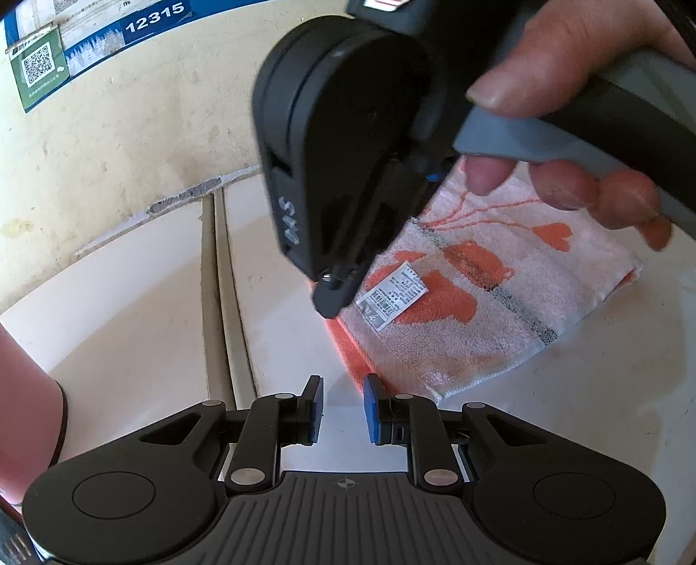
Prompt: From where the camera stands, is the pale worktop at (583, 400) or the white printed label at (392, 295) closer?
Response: The pale worktop.

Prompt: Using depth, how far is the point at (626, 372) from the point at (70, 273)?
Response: Around 646 mm.

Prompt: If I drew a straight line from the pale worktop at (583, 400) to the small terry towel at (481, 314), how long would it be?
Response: Around 88 mm.

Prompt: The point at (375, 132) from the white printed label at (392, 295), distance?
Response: Around 157 mm.

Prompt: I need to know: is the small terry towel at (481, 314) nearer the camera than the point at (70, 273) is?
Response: Yes.

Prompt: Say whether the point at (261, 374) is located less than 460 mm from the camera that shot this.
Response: Yes.

